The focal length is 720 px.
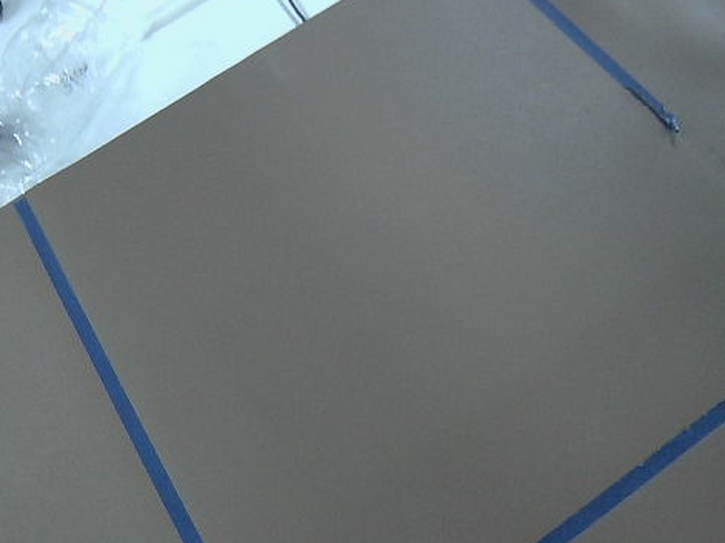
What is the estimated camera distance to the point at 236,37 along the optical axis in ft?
2.246

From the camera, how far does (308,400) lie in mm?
435

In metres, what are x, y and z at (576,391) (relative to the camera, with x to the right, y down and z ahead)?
(0.125, 0.070, 0.414)

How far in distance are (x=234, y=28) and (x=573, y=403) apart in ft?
1.580

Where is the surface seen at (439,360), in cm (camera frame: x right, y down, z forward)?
(4.7, 5.4, 43.3)

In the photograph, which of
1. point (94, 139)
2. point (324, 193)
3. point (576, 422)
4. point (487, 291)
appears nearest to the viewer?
point (576, 422)

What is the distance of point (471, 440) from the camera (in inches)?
16.20

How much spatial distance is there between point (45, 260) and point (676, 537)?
0.433 meters

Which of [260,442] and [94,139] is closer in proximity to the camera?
[260,442]

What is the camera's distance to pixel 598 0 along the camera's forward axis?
0.525 meters

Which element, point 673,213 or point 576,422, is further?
point 673,213

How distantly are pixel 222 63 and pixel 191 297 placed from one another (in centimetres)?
29.3

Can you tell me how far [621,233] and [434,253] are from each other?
118 millimetres

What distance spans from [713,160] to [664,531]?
237 millimetres

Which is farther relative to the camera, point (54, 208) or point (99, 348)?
point (54, 208)

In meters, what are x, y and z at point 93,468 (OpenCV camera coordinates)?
(-0.163, 0.120, 0.437)

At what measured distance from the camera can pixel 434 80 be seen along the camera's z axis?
517 millimetres

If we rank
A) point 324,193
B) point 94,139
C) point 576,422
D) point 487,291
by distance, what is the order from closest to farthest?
point 576,422, point 487,291, point 324,193, point 94,139

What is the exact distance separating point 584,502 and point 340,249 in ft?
0.699

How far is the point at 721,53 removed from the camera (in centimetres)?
49.3

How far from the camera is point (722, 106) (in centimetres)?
47.6

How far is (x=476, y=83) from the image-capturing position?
1.675ft

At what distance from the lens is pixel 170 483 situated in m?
0.427
